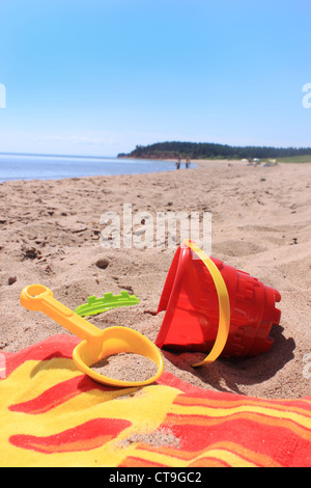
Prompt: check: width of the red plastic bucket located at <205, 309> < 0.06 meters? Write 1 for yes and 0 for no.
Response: 0

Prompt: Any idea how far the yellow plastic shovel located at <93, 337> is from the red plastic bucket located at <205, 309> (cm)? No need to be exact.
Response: They're about 15 centimeters apart.

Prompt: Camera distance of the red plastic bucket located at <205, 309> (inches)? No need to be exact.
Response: Roughly 26 inches from the viewpoint.

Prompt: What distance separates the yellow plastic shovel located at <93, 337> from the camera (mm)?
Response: Estimated at 609 millimeters.

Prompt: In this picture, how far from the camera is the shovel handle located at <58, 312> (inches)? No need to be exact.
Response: 24 inches.

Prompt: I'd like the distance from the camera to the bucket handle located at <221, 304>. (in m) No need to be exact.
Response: 0.61 meters, roughly.

